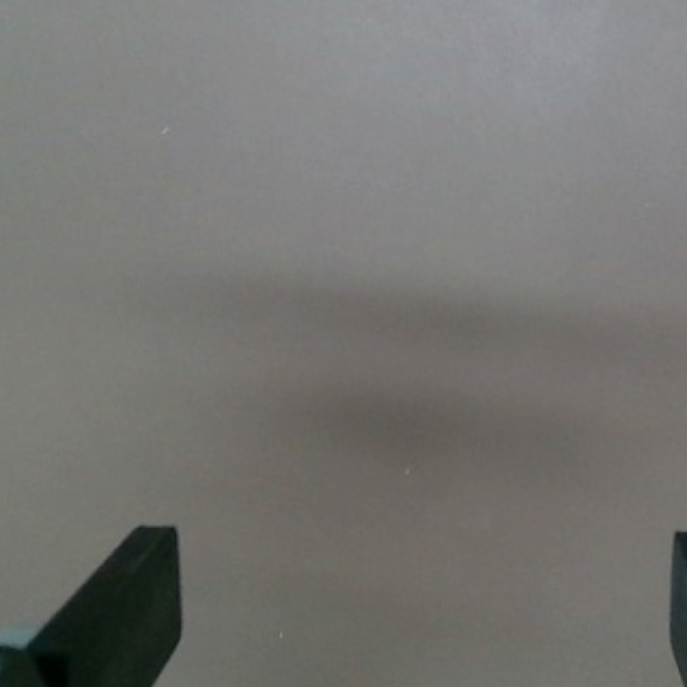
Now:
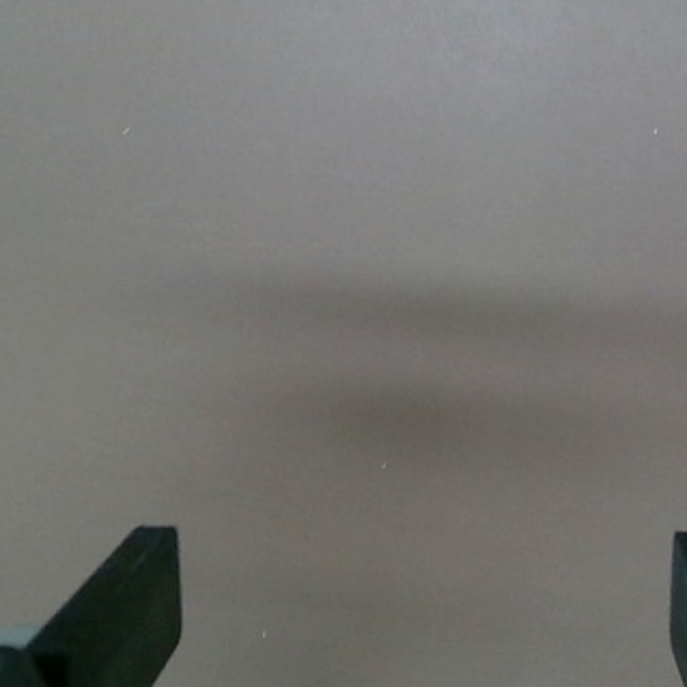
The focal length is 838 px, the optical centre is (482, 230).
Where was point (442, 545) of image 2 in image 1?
[462, 553]
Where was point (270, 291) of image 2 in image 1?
[302, 294]
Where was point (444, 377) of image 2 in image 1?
[472, 386]
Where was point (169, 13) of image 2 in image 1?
[213, 16]
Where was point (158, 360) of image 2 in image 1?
[187, 359]
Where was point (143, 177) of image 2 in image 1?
[181, 177]
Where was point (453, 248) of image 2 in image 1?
[485, 258]
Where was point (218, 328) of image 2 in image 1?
[249, 329]
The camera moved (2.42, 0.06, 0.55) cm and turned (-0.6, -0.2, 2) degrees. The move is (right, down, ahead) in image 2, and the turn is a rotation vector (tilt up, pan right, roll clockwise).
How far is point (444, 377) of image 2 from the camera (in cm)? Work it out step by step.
Match in image 1: (472, 386)
Lens distortion: small
With the camera's turn undone = (472, 386) rotated by (0.6, 0.2, -2) degrees = (480, 377)
Disparity in x = 480 - 444 = 36 px
Pixels from centre = 480 - 482 = -2 px
Depth = (focal length · move right - pixels from centre · move ahead) / disparity = (838 · 2.42 - (-2) · 0.55) / 36 = (2027.96 - (-1.1)) / 36 = 2029.06 / 36 = 56.4 cm
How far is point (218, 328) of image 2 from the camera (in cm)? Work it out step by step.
Match in image 1: (249, 329)
Lens distortion: small
With the camera's turn undone = (249, 329) rotated by (0.6, 0.2, -2) degrees = (256, 328)
Disparity in x = 256 - 218 = 38 px
Pixels from centre = 256 - 482 = -226 px
Depth = (focal length · move right - pixels from centre · move ahead) / disparity = (838 · 2.42 - (-226) · 0.55) / 38 = (2027.96 - (-124.3)) / 38 = 2152.26 / 38 = 56.6 cm
